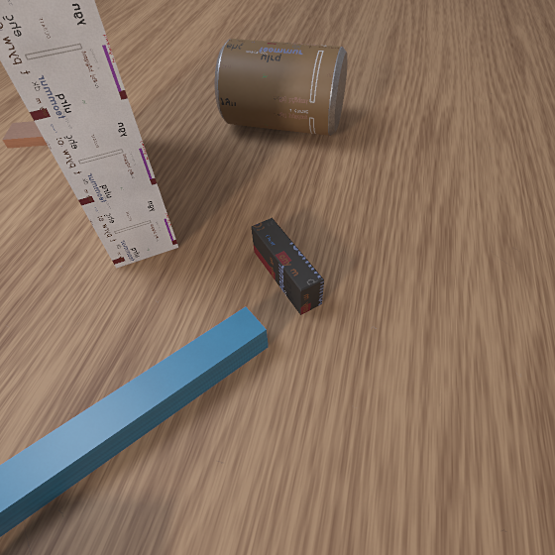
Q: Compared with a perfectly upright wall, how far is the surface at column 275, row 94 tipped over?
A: 18 degrees
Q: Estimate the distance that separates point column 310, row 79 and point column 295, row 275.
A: 18.6 cm
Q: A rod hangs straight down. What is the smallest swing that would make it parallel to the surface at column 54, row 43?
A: 0 degrees
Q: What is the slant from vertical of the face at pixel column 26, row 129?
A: 90 degrees
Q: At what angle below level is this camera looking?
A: 52 degrees
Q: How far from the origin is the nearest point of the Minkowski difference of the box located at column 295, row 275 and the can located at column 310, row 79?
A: 12.5 cm
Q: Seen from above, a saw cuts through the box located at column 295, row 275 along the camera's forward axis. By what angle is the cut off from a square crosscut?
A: 60 degrees
